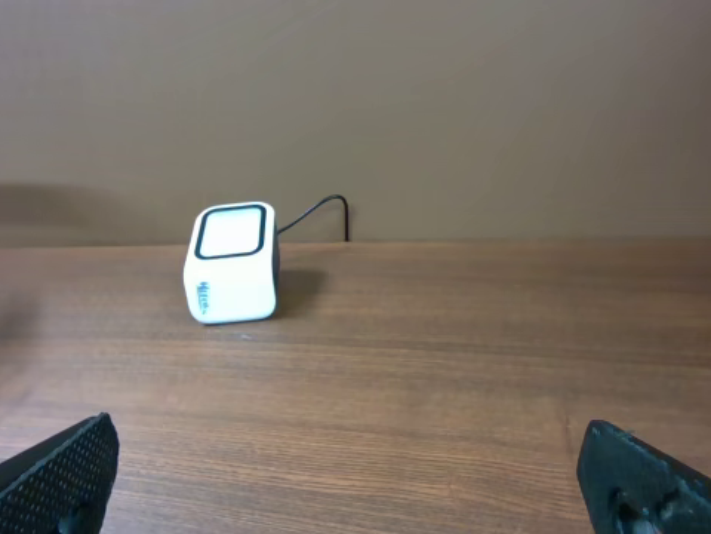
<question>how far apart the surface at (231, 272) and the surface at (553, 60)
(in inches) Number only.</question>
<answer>16</answer>
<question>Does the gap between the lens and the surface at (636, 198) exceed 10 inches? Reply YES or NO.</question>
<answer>YES.</answer>
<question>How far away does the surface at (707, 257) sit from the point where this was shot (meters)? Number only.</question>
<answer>0.52</answer>
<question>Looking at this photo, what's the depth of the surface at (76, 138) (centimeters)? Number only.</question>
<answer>64</answer>
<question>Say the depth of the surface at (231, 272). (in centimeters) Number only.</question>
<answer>47</answer>
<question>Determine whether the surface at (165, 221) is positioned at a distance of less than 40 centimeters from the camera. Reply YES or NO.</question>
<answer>NO.</answer>
